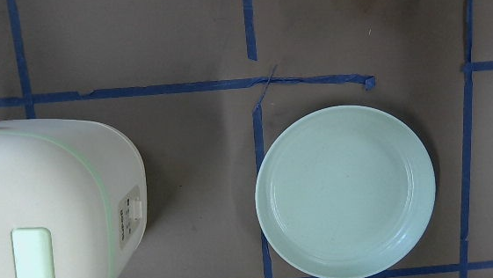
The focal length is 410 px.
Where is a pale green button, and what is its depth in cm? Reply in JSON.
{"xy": [32, 243], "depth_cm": 27.8}
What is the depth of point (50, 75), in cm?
43.4
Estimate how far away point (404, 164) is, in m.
0.460
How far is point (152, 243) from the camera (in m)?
0.475
